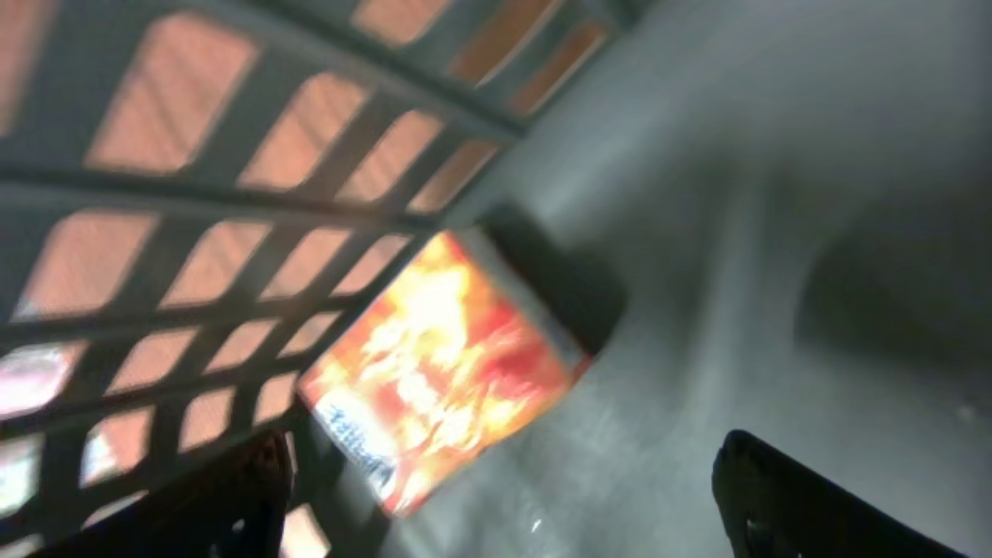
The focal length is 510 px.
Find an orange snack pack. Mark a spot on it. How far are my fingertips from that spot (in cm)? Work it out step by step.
Where the fingertips would meet: pixel (494, 457), depth ≈ 9.5 cm
Orange snack pack: pixel (456, 358), depth ≈ 13.0 cm
Forward = object depth - fingertip depth = 13.0 - 9.5 = 3.5 cm
Right of the fingertips ≈ -1.0 cm
Down from the fingertips ≈ -1.3 cm
Distance = √(forward² + right² + down²) = √(3.5² + (-1.0)² + (-1.3)²) = 3.9 cm
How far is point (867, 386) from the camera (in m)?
0.12
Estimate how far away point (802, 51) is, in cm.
11.6
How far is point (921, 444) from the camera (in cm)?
11.3
